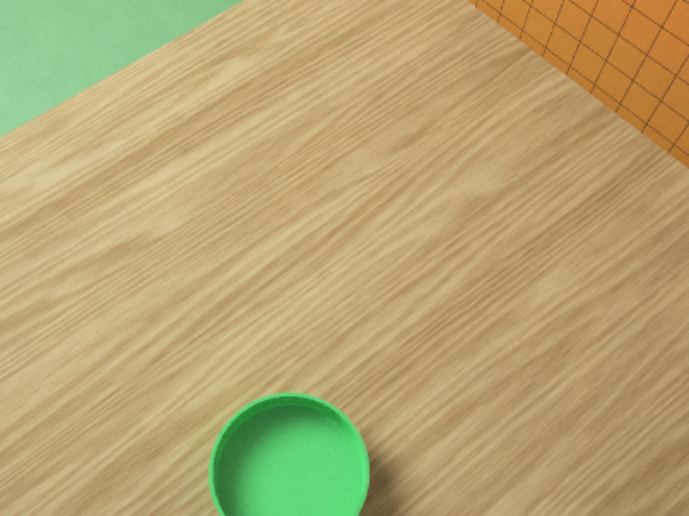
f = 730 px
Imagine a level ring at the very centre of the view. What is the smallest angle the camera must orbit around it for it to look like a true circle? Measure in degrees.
30°
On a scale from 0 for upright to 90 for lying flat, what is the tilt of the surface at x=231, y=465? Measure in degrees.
90°
